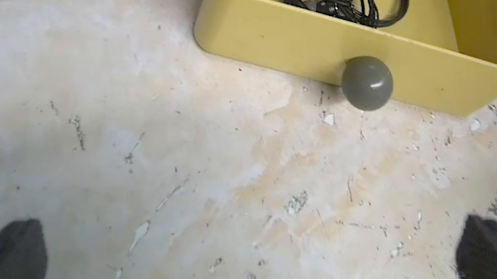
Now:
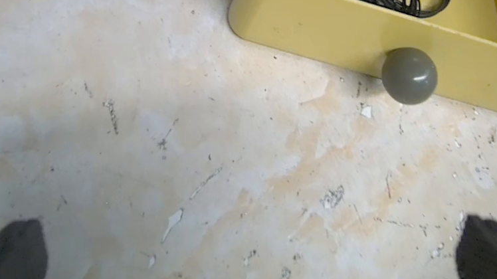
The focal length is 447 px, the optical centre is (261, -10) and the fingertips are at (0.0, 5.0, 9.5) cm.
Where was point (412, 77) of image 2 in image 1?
[369, 85]
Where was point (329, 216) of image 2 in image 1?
[293, 221]
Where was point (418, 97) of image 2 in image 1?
[376, 103]
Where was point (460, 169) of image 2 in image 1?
[418, 171]
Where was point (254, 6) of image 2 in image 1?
[218, 20]
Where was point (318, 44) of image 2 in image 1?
[281, 56]
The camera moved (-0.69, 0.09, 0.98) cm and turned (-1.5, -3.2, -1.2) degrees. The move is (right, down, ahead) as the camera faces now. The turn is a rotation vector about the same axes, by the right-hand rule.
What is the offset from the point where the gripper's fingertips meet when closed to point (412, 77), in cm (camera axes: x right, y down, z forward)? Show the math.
In image 1: (369, 85)
Lens distortion: small
With the camera's turn undone = (369, 85) rotated by (1.5, 3.2, 1.2) degrees = (393, 77)
Disparity in x = 393 - 412 = -19 px
Pixels from centre = 393 - 261 = 132 px
Depth = (focal length * move right - pixels from centre * move ahead) / disparity = (447 * (-0.69) - 132 * 0.98) / (-19) = (-308.43 - 129.36) / (-19) = -437.79 / (-19) = 23.0 cm
Right of the camera: about 7.9 cm
Down from the camera: about 4.2 cm
From the fingertips = (right, down, depth) - fingertips = (7.9, 4.2, 23.0) - (0.0, 5.0, 9.5) = (7.9, -0.8, 13.5) cm
Would the fingertips close on that exact spot? no
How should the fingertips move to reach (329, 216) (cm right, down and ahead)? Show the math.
In image 1: (293, 221)
Lens distortion: small
With the camera's turn undone = (293, 221) rotated by (1.5, 3.2, 1.2) degrees = (313, 208)
Disparity in x = 313 - 329 = -16 px
Pixels from centre = 313 - 261 = 52 px
Depth = (focal length * move right - pixels from centre * move ahead) / disparity = (447 * (-0.69) - 52 * 0.98) / (-16) = (-308.43 - 50.96) / (-16) = -359.39 / (-16) = 22.5 cm
Right of the camera: about 3.5 cm
Down from the camera: about 10.6 cm
From the fingertips = (right, down, depth) - fingertips = (3.5, 10.6, 22.5) - (0.0, 5.0, 9.5) = (3.5, 5.6, 13.0) cm
Would the fingertips close on that exact spot? no
